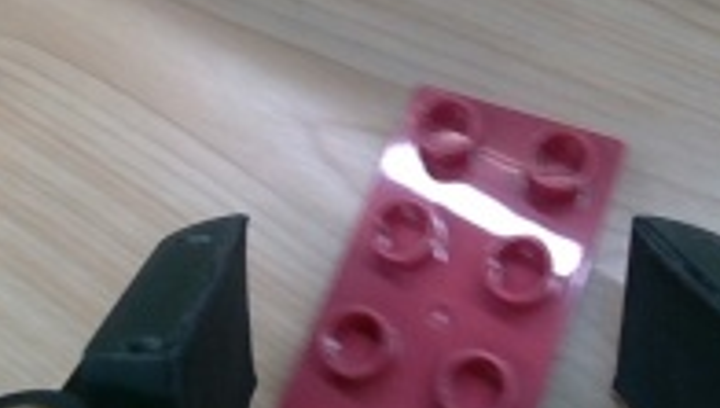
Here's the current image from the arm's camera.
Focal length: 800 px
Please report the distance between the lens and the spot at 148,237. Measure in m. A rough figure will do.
0.13 metres
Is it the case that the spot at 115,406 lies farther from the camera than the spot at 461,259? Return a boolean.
false
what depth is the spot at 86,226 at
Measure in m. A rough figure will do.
0.13 metres
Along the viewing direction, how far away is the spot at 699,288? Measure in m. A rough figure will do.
0.08 metres
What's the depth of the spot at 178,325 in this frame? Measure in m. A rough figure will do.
0.07 metres
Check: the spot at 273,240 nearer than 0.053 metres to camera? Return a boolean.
false
